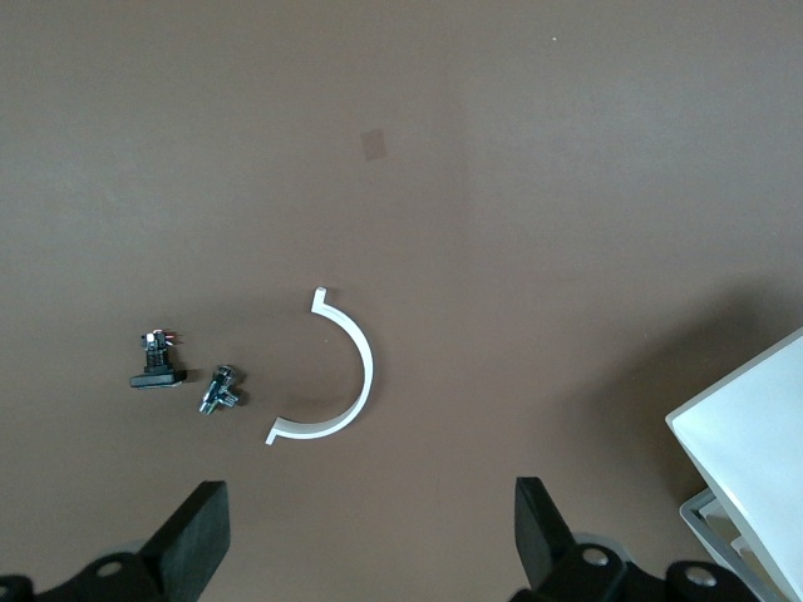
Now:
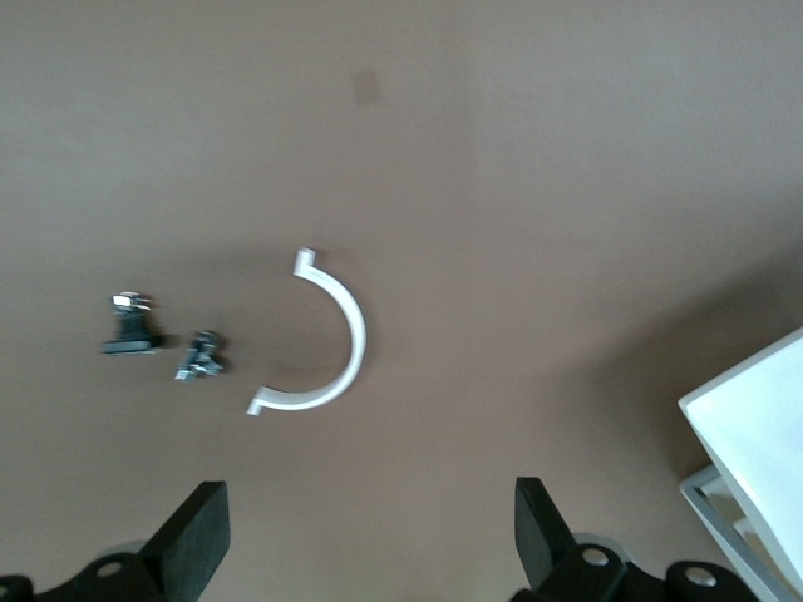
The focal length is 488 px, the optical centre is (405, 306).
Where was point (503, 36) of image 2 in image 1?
[493, 99]
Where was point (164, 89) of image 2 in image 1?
[196, 149]
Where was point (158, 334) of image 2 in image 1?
[182, 368]
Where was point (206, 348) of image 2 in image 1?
[226, 381]
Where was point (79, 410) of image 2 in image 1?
[105, 443]
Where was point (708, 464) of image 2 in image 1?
[704, 487]
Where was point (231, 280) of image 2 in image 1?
[251, 317]
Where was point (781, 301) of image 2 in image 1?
[758, 328]
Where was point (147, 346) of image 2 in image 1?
[171, 380]
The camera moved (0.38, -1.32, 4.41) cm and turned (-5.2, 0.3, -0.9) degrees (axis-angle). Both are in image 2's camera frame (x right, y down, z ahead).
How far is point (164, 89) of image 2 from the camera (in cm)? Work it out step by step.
Same point in image 1: (196, 149)
Lens distortion: small
With the camera's turn undone = (196, 149) rotated by (5.2, -0.3, 0.9) degrees = (189, 95)
Disparity in x = 189 - 164 = 25 px
Pixels from centre = 189 - 405 = -216 px
Depth = (focal length * move right - pixels from centre * move ahead) / disparity = (488 * 0.38 - (-216) * 4.41) / 25 = (185.44 - (-952.56)) / 25 = 1138 / 25 = 45.5 cm
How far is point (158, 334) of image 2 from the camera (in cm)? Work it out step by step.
Same point in image 1: (182, 368)
Lens distortion: small
With the camera's turn undone = (182, 368) rotated by (5.2, -0.3, 0.9) degrees = (180, 320)
Disparity in x = 180 - 158 = 22 px
Pixels from centre = 180 - 405 = -225 px
Depth = (focal length * move right - pixels from centre * move ahead) / disparity = (488 * 0.38 - (-225) * 4.41) / 22 = (185.44 - (-992.25)) / 22 = 1177.69 / 22 = 53.5 cm
